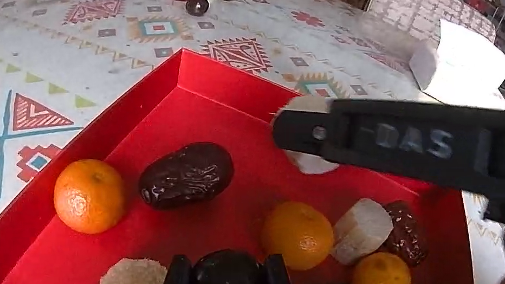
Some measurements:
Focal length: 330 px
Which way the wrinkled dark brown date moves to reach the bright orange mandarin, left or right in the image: left.
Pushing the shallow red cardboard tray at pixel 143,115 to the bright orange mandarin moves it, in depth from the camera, closer
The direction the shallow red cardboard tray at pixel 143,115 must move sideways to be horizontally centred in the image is right.
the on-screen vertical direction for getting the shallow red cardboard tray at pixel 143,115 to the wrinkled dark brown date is down
